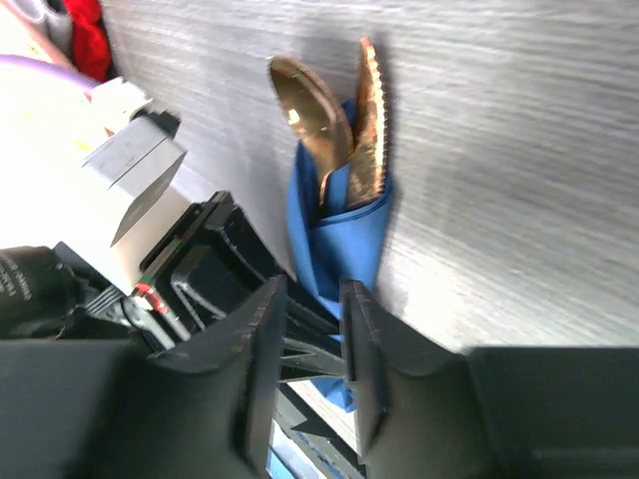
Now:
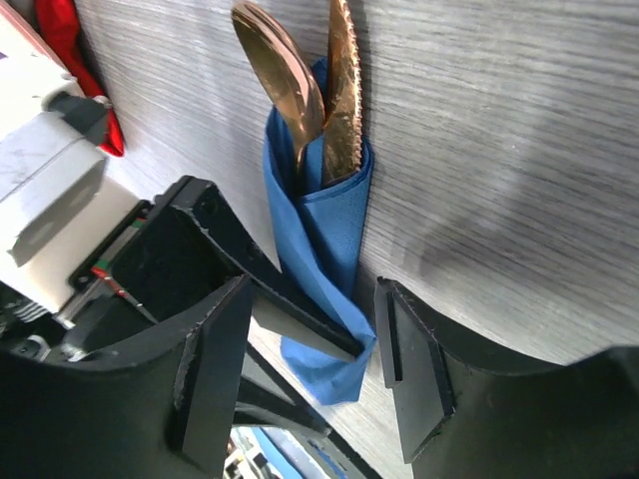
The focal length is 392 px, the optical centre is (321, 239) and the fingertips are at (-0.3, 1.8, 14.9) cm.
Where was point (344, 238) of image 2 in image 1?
[364, 256]
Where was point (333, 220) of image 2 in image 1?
[354, 239]
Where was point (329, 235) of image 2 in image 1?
[350, 253]
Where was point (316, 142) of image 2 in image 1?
[340, 170]
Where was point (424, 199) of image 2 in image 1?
[440, 222]
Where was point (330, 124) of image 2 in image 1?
[355, 156]
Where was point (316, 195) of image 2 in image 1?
[338, 217]
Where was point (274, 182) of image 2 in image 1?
[297, 205]
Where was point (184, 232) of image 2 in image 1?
[216, 249]
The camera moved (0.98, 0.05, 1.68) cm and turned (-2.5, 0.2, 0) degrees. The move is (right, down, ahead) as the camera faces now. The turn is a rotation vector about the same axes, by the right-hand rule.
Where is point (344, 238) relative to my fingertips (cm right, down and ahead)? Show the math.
Match in image 1: (364, 256)
Lens distortion: small
With the camera's turn undone = (364, 256) rotated by (2.5, -0.2, 0) degrees = (363, 239)
Shift in x = 363 - 344 = 19 px
Pixels from centre = 363 - 321 = 42 px
Depth = (focal length · move right - pixels from centre · move ahead) / shift = (392 · 0.98 - 42 · 1.68) / 19 = (384.16 - 70.56) / 19 = 313.6 / 19 = 16.5 cm
Right of the camera = (x - centre x) · depth / focal length = (344 - 321) · 16.5 / 392 = 1.0 cm
Down from the camera = (y - centre y) · depth / focal length = (238 - 239) · 16.5 / 392 = 0.0 cm
From the fingertips = (right, down, depth) - fingertips = (1.0, 0.0, 16.5) - (-0.3, 1.8, 14.9) = (1.3, -1.8, 1.6) cm
Would the fingertips close on that exact spot? no
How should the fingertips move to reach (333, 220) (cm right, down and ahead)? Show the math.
Match in image 1: (354, 239)
Lens distortion: small
With the camera's turn undone = (354, 239) rotated by (2.5, -0.2, 0) degrees = (353, 222)
Shift in x = 353 - 333 = 20 px
Pixels from centre = 353 - 321 = 32 px
Depth = (focal length · move right - pixels from centre · move ahead) / shift = (392 · 0.98 - 32 · 1.68) / 20 = (384.16 - 53.76) / 20 = 330.4 / 20 = 16.5 cm
Right of the camera = (x - centre x) · depth / focal length = (333 - 321) · 16.5 / 392 = 0.5 cm
Down from the camera = (y - centre y) · depth / focal length = (220 - 239) · 16.5 / 392 = -0.8 cm
From the fingertips = (right, down, depth) - fingertips = (0.5, -0.8, 16.5) - (-0.3, 1.8, 14.9) = (0.8, -2.6, 1.6) cm
Would the fingertips close on that exact spot? no
